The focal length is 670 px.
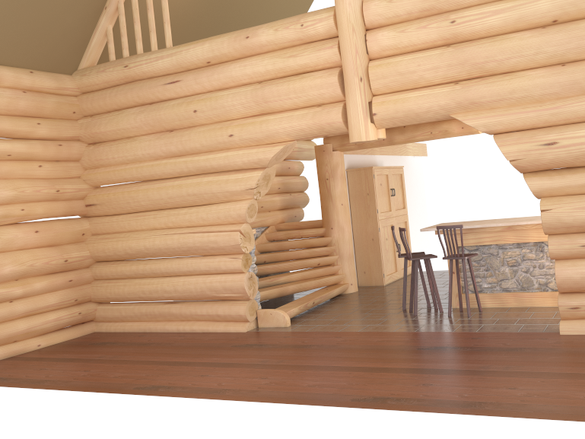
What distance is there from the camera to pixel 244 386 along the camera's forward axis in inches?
282

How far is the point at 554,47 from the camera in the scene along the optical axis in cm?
782

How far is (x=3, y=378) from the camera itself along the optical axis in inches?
346

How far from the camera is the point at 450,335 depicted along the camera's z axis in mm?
8520

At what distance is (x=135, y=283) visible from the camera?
11213mm

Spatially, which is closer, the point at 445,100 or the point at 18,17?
the point at 445,100

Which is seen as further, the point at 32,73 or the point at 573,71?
the point at 32,73

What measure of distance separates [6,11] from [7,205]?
2.84 m

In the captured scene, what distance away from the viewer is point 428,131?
1202 cm

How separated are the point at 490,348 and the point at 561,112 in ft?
9.49

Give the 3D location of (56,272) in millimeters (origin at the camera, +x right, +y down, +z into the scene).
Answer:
(-3852, 869, 11141)

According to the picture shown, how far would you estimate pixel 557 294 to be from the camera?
9.59 meters

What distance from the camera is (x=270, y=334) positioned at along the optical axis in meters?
9.81

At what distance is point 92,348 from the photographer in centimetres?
1015

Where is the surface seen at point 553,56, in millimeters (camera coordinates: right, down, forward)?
(3083, -1923, 7874)

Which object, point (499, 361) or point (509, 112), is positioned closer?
point (499, 361)

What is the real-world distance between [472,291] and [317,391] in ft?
14.4

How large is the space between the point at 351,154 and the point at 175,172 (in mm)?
4613

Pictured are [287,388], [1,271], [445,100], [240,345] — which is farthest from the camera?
[1,271]

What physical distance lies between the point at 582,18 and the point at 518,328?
151 inches

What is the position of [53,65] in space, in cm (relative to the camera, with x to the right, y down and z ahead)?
(-392, -253, 1117)

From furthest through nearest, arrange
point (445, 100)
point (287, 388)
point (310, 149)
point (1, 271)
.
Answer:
point (310, 149)
point (1, 271)
point (445, 100)
point (287, 388)

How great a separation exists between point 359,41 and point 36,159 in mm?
5459
